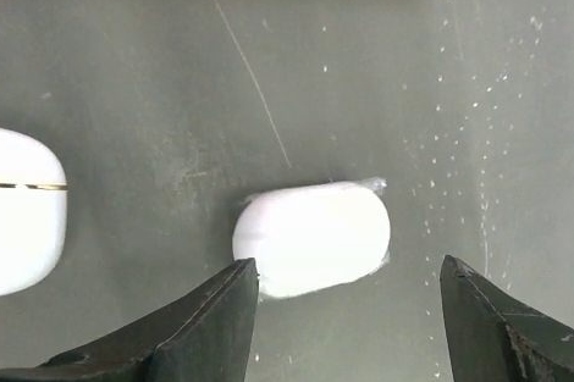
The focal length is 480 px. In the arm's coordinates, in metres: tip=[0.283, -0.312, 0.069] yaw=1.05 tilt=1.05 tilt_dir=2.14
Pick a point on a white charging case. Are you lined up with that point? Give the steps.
White charging case: pixel (5, 178)
Spot straight below the gripper: (296, 263)
Error right in the image ≈ -0.087 m
Error up in the image ≈ 0.027 m
Image right, in the arm's axes = (cos(yaw), sin(yaw)) = (cos(1.05), sin(1.05)) = (0.498, 0.867)
Image up, in the arm's axes = (-sin(yaw), cos(yaw)) = (-0.867, 0.498)
Move = error right * image right + error up * image up = -0.087 * (0.498, 0.867) + 0.027 * (-0.867, 0.498) = (-0.067, -0.062) m
Target = tip + move = (0.283, -0.312) + (-0.067, -0.062) = (0.216, -0.374) m
Distance to move = sqrt((-0.067)^2 + (-0.062)^2) = 0.091 m
Lined up (within 0.02 m)? 0.091 >= 0.02, so no
